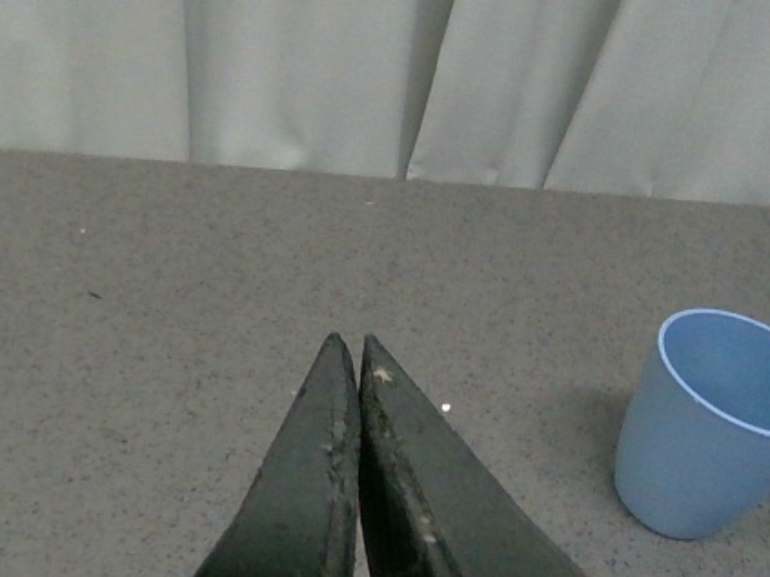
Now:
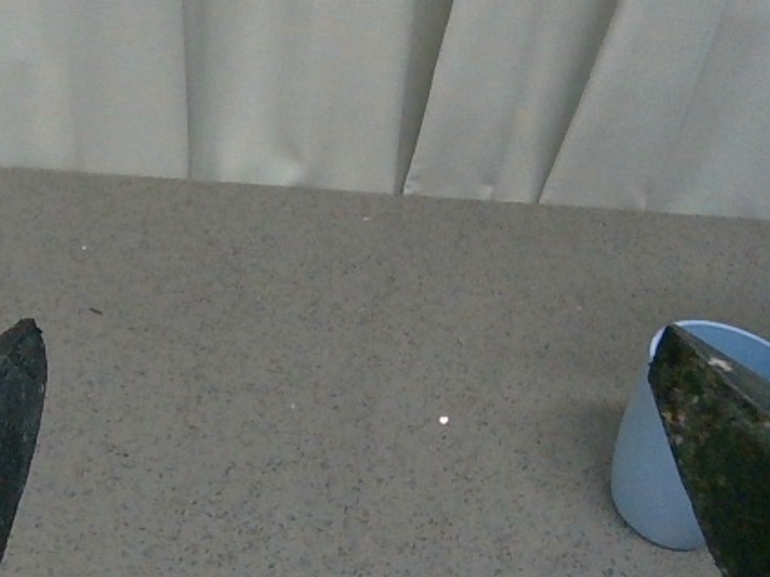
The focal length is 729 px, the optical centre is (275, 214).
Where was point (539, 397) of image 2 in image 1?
[542, 385]
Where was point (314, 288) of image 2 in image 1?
[315, 273]
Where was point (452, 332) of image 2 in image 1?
[454, 318]
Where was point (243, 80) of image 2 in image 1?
[244, 63]
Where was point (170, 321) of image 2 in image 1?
[169, 306]
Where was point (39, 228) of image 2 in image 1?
[37, 211]
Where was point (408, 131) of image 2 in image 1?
[412, 116]
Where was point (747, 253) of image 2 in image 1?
[753, 241]
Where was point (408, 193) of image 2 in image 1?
[411, 178]
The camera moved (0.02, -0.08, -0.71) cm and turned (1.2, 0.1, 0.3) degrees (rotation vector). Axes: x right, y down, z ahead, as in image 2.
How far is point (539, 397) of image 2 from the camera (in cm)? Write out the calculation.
Same point in image 1: (542, 385)
Lens distortion: small
With the camera's turn undone = (542, 385) rotated by (-1.2, -0.1, -0.3) degrees = (543, 400)
Shift in x = 543 − 539 = 4 px, too small to triangulate
Depth by eye ≈ 47.1 cm
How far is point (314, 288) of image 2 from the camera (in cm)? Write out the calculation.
Same point in image 1: (315, 273)
Lens distortion: small
With the camera's turn undone = (315, 273) rotated by (-1.2, -0.1, -0.3) degrees = (314, 288)
Shift in x = 314 − 314 = 0 px, too small to triangulate
Depth by eye ≈ 54.8 cm
